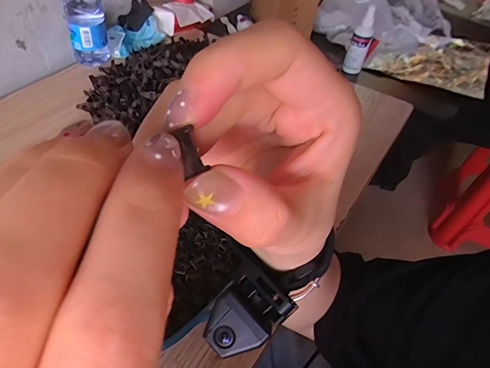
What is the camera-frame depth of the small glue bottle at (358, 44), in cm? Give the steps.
Edges: (374, 5), (348, 75)
True span parallel to the image plane ≈ 15.4 cm
Span in pixels = sqrt((374 - 348)^2 + (75 - 5)^2) = 75 px
Focal length ≈ 370 px
Distance from the camera = focal length * true span / span in pixels = 370 * 15.4 / 75 = 76.0 cm
